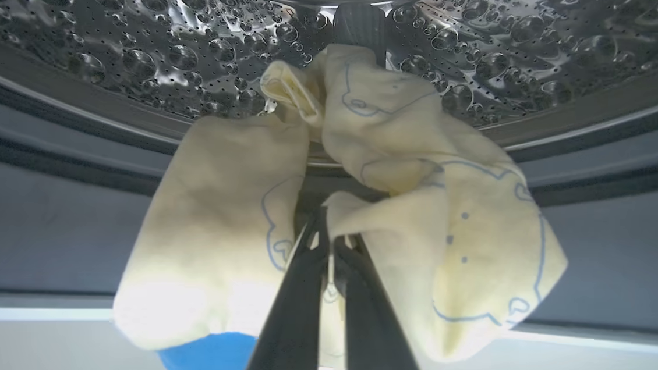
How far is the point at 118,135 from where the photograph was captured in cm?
13.3

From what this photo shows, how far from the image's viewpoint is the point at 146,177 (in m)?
0.142

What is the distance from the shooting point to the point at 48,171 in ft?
0.363

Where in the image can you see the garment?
(391, 142)

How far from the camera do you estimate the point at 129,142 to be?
0.138 metres

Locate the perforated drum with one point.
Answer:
[135, 36]

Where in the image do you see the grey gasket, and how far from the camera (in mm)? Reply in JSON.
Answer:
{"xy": [48, 142], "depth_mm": 110}

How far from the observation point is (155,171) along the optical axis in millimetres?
143
